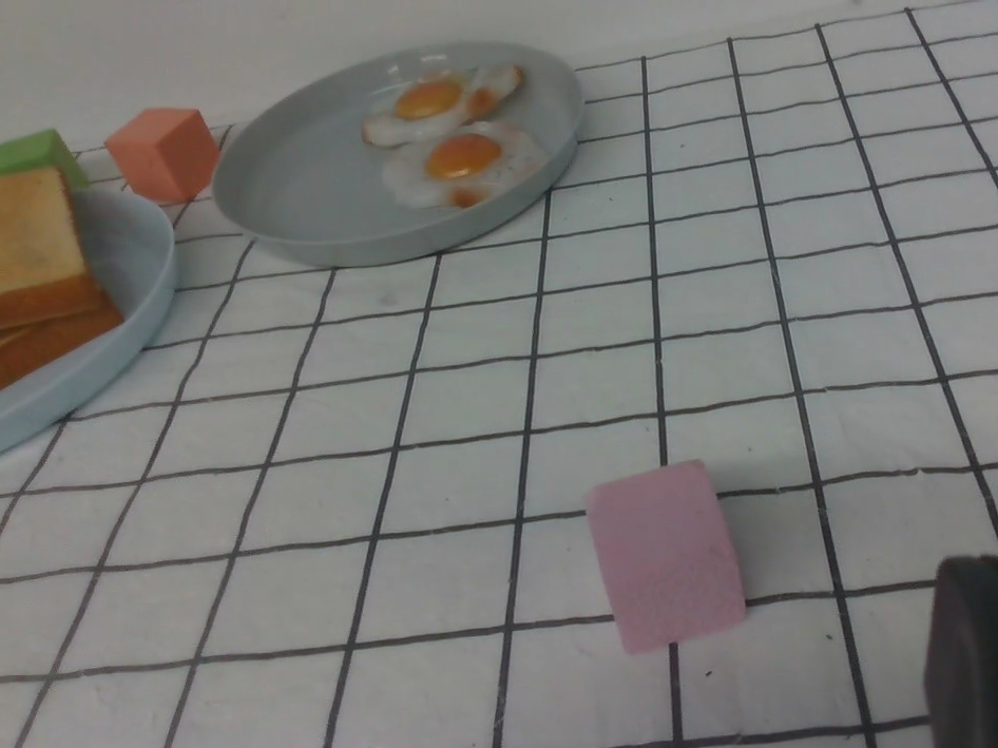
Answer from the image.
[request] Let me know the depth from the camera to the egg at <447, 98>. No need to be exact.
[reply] approximately 0.51 m
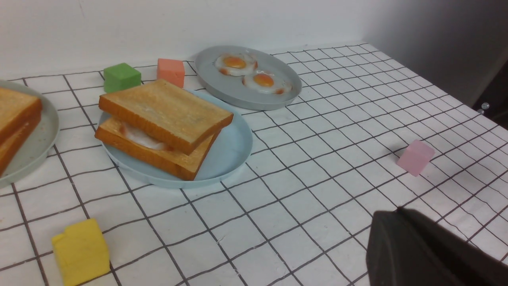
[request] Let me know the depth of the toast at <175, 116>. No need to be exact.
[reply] approximately 0.43 m
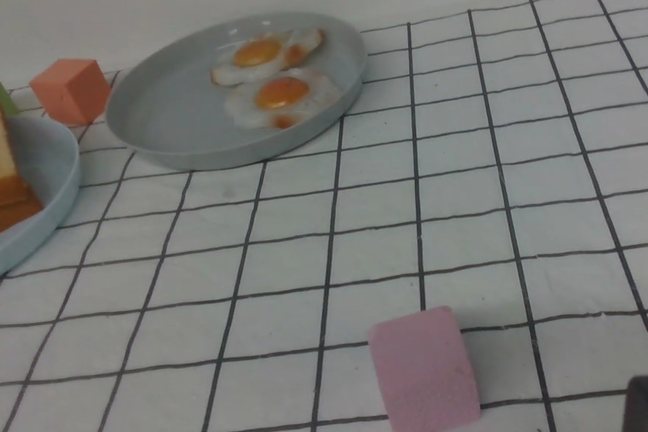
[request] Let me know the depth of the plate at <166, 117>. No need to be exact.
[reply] approximately 0.49 m
